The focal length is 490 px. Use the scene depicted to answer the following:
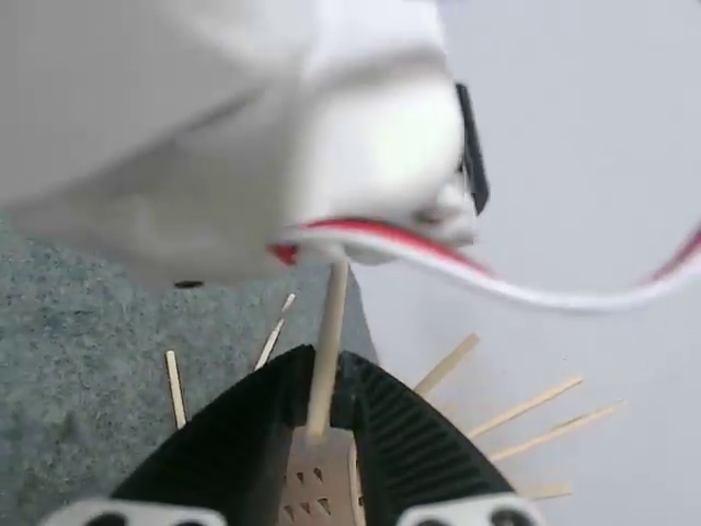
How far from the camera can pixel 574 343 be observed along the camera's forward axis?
0.40 m

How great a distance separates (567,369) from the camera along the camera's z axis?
40.1 centimetres

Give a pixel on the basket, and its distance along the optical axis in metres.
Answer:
(303, 482), 0.266 metres

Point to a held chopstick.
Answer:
(329, 318)

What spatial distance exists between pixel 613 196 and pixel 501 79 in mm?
146

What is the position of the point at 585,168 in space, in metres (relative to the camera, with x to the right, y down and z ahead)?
(0.178, -0.076, 0.395)

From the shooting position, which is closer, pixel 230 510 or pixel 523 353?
pixel 230 510

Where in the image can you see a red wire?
(357, 225)

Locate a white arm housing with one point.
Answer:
[274, 132]

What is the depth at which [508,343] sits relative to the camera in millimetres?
434

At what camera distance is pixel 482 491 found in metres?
0.08

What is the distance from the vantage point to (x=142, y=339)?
35.6 cm

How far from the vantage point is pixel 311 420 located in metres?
0.12

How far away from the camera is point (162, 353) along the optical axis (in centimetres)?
36.1

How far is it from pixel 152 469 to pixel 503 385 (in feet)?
1.30

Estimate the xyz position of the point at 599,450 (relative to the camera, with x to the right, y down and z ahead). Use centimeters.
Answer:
(18.5, 14.5, 38.4)

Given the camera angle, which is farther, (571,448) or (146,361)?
(571,448)

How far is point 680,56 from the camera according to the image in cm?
35.2

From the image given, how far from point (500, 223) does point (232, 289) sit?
24.2 centimetres

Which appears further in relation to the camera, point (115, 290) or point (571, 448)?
point (571, 448)

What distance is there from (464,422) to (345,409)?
375 millimetres
